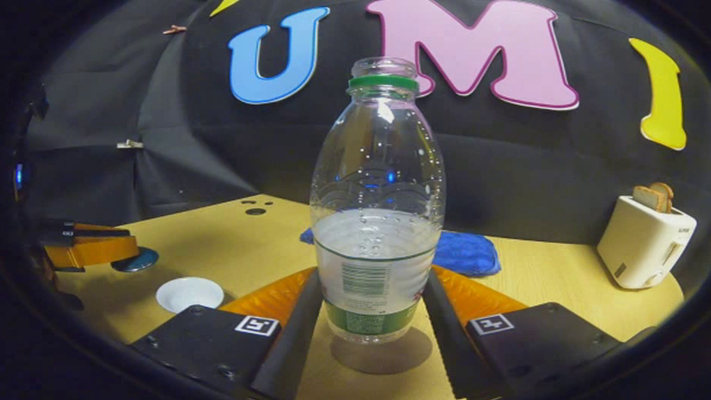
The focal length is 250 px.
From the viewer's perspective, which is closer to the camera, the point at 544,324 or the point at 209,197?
the point at 544,324

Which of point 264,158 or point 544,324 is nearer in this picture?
point 544,324

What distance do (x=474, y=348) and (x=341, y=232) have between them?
7.7cm

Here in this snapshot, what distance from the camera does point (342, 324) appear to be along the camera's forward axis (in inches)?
5.08

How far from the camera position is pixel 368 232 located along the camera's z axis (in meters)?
0.10

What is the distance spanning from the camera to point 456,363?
71mm

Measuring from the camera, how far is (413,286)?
0.384 feet

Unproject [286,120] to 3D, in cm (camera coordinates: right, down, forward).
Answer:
(-19.5, -25.6, 65.7)

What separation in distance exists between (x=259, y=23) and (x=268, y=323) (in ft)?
2.89

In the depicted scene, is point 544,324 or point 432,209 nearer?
point 544,324

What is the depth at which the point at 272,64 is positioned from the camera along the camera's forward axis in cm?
61.1

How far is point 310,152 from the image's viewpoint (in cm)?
69.3

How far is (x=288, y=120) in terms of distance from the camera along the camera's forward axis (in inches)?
25.87

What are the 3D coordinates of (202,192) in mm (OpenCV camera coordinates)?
(-510, -30, 726)

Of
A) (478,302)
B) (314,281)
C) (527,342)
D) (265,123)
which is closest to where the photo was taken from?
(527,342)

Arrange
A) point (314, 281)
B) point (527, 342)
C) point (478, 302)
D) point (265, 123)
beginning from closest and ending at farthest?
point (527, 342) → point (478, 302) → point (314, 281) → point (265, 123)

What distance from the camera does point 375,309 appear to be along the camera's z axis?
117mm

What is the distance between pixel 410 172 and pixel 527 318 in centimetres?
8.3

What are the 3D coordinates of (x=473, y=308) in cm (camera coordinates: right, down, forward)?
(5.2, 5.5, 9.3)

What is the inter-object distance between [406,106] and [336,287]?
103 millimetres

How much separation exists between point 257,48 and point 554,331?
87.0 centimetres

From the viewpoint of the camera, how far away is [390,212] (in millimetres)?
101

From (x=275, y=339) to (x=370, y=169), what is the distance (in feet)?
0.27
